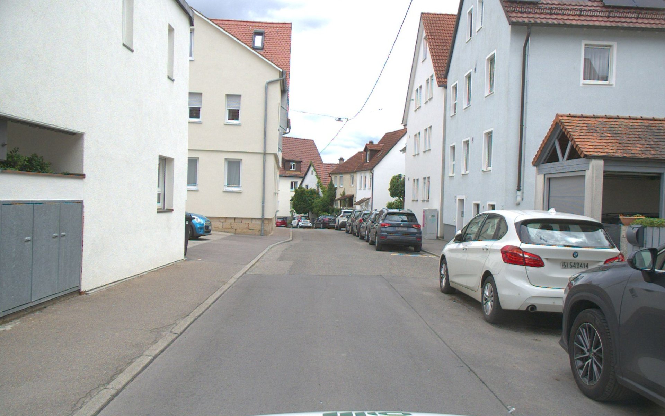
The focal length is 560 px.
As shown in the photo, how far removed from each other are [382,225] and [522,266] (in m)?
13.6

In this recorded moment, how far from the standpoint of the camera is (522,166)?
18973mm

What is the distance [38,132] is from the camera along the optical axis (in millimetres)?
8386

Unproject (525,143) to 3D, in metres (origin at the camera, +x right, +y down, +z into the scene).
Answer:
(6.40, -2.01, 19.11)

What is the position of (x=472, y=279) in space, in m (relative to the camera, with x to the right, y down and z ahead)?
(2.14, 1.13, 8.93)

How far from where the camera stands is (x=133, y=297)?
8572 mm

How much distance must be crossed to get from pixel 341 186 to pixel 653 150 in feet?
176

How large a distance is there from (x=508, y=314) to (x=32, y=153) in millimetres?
7284

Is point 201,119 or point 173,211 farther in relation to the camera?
point 201,119

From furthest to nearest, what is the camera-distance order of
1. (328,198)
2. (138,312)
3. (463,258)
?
(328,198), (463,258), (138,312)

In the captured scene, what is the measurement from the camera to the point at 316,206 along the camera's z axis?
225ft

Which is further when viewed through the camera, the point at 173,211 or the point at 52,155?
the point at 173,211

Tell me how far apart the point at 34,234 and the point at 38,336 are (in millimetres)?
1419

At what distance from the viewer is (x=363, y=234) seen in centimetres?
2842

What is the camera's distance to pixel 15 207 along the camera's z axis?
6.47 meters

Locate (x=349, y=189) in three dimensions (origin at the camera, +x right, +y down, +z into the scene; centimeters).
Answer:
(131, -169, 6442)

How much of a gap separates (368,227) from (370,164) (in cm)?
3342

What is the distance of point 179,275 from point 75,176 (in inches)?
136

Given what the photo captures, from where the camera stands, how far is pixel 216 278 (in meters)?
11.2

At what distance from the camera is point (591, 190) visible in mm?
13473

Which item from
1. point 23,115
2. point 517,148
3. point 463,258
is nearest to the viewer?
point 23,115

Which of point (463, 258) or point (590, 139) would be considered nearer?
point (463, 258)

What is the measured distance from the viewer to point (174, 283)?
33.3ft
